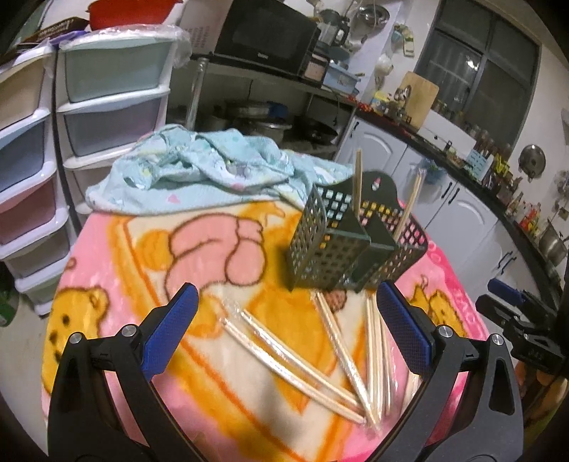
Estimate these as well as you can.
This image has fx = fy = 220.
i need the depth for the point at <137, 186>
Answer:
30.8 centimetres
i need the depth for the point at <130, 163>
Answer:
33.0 centimetres
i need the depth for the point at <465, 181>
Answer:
101.7 centimetres
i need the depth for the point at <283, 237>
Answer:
35.6 centimetres
